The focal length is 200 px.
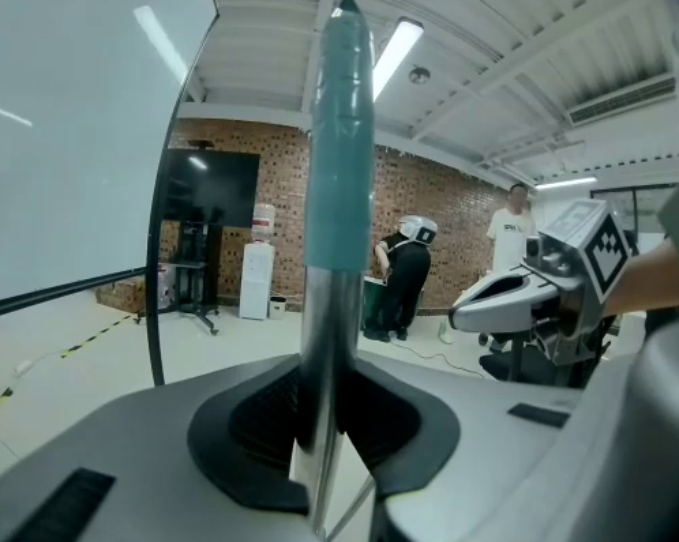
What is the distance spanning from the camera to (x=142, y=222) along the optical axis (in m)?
0.353

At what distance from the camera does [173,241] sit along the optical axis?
2055 millimetres

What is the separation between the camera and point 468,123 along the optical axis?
87.77 inches

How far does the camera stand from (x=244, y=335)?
5.698 feet

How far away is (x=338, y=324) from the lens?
70 mm

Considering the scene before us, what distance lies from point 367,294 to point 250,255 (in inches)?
51.00

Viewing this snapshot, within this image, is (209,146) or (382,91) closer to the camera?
(209,146)

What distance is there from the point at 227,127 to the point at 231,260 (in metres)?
1.717

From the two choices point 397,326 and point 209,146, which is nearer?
point 209,146

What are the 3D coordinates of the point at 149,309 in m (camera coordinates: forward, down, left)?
(0.429, 0.120, 0.515)

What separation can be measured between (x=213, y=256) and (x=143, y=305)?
3.066ft

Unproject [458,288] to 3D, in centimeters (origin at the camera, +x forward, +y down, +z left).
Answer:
(328.3, 31.1, -201.0)

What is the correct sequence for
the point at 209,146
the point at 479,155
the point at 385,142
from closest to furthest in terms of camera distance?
the point at 209,146 → the point at 385,142 → the point at 479,155

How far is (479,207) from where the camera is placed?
3.196 meters

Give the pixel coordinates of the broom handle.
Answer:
[340,192]

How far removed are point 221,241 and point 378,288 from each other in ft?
6.205

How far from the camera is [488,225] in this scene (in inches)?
130.38

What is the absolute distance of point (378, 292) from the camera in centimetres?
213.1
